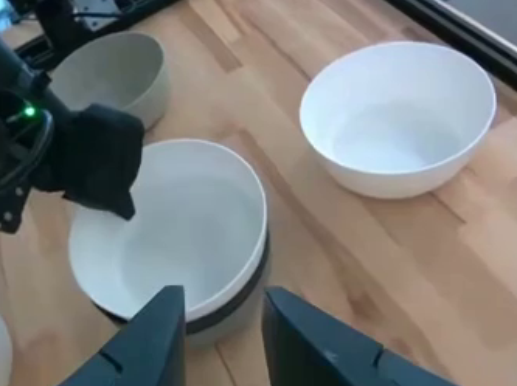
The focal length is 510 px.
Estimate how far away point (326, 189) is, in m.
0.486
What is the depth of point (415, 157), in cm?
47.3
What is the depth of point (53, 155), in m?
0.340
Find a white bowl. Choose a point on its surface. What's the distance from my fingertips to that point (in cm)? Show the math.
Where the fingertips would meet: pixel (237, 306), depth: about 10.9 cm
White bowl: pixel (398, 107), depth: about 50.1 cm
Forward = object depth - fingertip depth = 50.1 - 10.9 = 39.2 cm
Right of the fingertips: about 19.8 cm
Down from the fingertips: about -13.1 cm
Straight-line distance = sqrt(forward^2 + right^2 + down^2) = sqrt(39.2^2 + 19.8^2 + (-13.1)^2) = 45.8 cm
